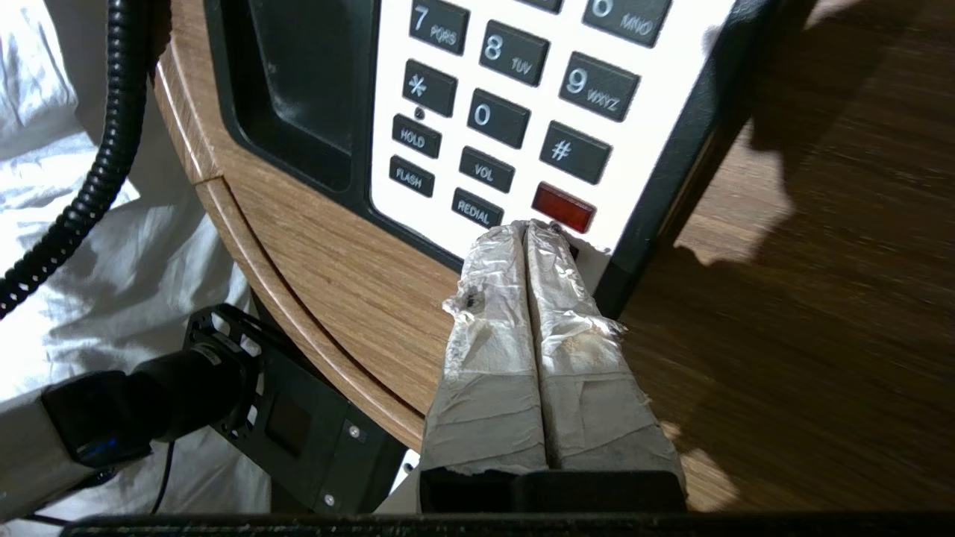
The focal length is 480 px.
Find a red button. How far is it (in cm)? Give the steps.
Pixel: (564, 206)
Edge pixels: (535, 194), (591, 221)
Span in the image = √((591 - 535)² + (221 - 194)²) = 62 px
Real span ≈ 1.4 cm
Distance = focal length · real span / span in the image = 480 · 1.4 / 62 = 10.8 cm
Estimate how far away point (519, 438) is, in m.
0.071
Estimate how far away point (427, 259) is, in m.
0.181
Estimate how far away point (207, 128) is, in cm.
21.3
